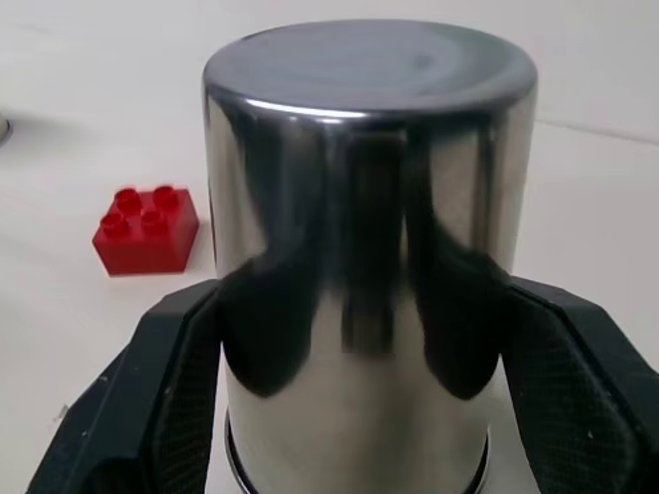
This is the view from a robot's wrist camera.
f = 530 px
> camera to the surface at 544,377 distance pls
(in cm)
7.9 cm.
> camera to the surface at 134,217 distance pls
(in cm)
19.9 cm.
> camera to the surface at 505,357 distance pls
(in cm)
9.5 cm.
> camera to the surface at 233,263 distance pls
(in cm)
7.9 cm.
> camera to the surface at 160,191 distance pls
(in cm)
20.4 cm.
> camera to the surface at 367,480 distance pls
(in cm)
9.0 cm.
